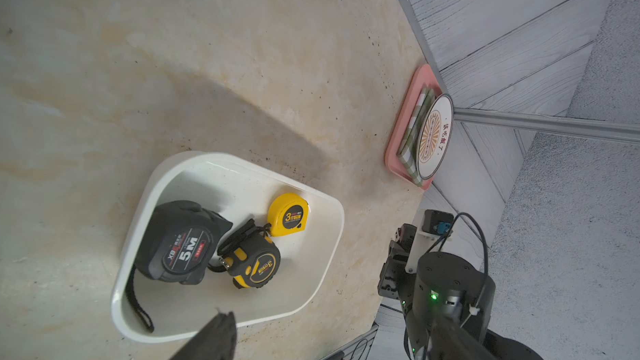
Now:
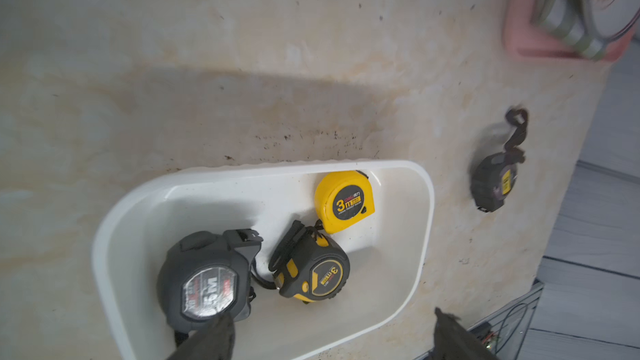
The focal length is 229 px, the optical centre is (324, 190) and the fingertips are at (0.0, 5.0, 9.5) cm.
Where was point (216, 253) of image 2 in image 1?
[204, 219]
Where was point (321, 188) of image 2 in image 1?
[278, 201]
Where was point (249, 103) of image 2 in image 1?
[255, 128]
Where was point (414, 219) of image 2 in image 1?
[327, 240]
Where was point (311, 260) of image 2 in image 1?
[259, 249]
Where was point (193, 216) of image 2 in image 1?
[183, 188]
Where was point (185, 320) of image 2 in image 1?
[162, 266]
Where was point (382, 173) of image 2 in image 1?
[317, 204]
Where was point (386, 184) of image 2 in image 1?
[315, 213]
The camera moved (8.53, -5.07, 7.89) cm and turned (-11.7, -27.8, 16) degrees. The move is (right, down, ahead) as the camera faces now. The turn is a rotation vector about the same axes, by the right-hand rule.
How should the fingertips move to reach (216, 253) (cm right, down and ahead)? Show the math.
Match in image 1: (204, 219)
Lens distortion: small
Corrected for the turn = (204, 219) rotated by (11.7, 27.8, -16) degrees = (329, 185)
Disparity in x = 329 − 216 = 113 px
Pixels from centre = 329 − 324 = 5 px
Depth = (focal length × move right − pixels from centre × move ahead) / disparity = (229 × 8.53 − 5 × 7.89) / 113 = (1953.37 − 39.45) / 113 = 1913.92 / 113 = 16.9 cm
Right of the camera ≈ -8.0 cm
Down from the camera ≈ 4.3 cm
From the fingertips = (right, down, depth) − fingertips = (-8.0, 4.3, 16.9) − (0.0, 5.0, 9.5) = (-8.0, -0.7, 7.4) cm
Between the fingers? no
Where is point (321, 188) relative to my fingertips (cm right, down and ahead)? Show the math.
Match in image 1: (278, 201)
Lens distortion: small
Corrected for the turn = (278, 201) rotated by (11.7, 27.8, -16) degrees = (389, 150)
Disparity in x = 389 − 321 = 68 px
Pixels from centre = 389 − 324 = 65 px
Depth = (focal length × move right − pixels from centre × move ahead) / disparity = (229 × 8.53 − 65 × 7.89) / 68 = (1953.37 − 512.85) / 68 = 1440.52 / 68 = 21.2 cm
Right of the camera = (x − centre x) × depth / focal length = (321 − 324) × 21.2 / 229 = -0.3 cm
Down from the camera = (y − centre y) × depth / focal length = (188 − 190) × 21.2 / 229 = -0.2 cm
From the fingertips = (right, down, depth) − fingertips = (-0.3, -0.2, 21.2) − (0.0, 5.0, 9.5) = (-0.3, -5.2, 11.7) cm
Between the fingers? no
